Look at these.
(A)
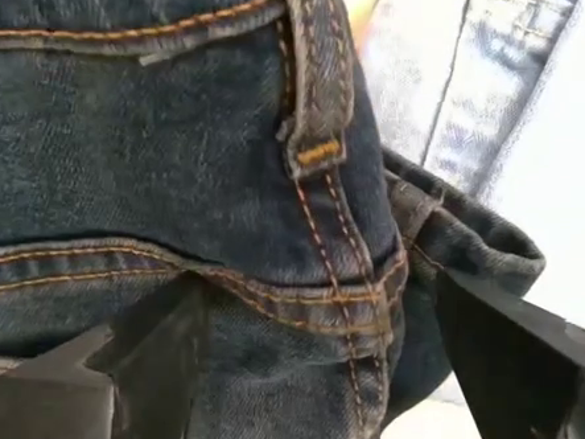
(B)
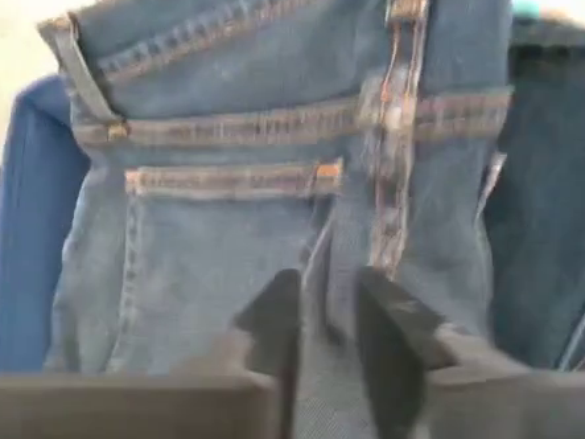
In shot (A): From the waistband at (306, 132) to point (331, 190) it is 1.3 centimeters.
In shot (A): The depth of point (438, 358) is 11.3 centimeters.
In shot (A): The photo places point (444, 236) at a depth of 10.2 centimeters.
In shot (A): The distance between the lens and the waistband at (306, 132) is 8.2 centimeters.
